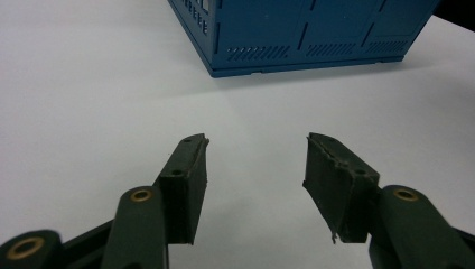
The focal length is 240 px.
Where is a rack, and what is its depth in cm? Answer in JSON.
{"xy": [291, 34], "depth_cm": 21.6}
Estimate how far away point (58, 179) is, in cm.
12.6
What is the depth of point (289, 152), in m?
0.165
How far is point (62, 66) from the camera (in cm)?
19.5
